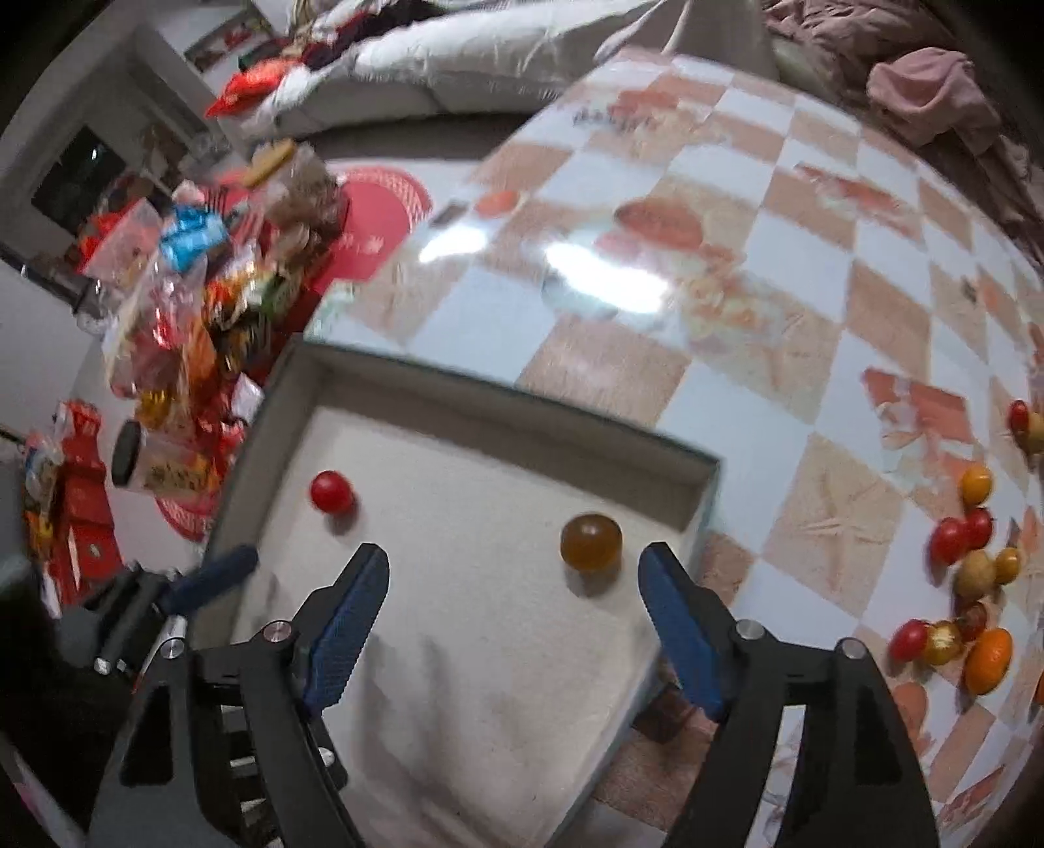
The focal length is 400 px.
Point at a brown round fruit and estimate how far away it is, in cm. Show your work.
Pixel: (591, 542)
Edge pixels: (560, 544), (622, 544)
Size in pixels = 622 − 560 = 62 px
Physical size ≈ 2.3 cm
Distance from the camera = focal length × physical size ÷ size in pixels = 400 × 2.3 ÷ 62 = 14.8 cm
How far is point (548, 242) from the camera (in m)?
0.204
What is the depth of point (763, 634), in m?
0.067
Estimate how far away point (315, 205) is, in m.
0.514
